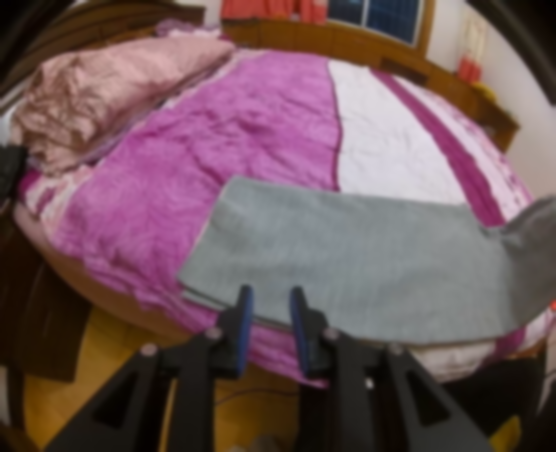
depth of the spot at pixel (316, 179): 260 millimeters
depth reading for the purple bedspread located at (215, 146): 301 millimeters
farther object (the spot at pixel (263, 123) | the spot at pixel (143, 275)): the spot at pixel (263, 123)
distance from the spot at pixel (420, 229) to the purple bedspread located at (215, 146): 316 millimeters
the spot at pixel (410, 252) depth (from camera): 203 millimeters
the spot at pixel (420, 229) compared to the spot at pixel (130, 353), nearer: the spot at pixel (420, 229)
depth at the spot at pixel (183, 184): 253 millimeters
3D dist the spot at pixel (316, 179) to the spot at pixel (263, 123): 151 millimeters
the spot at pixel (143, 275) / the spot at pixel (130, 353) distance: 571 millimeters
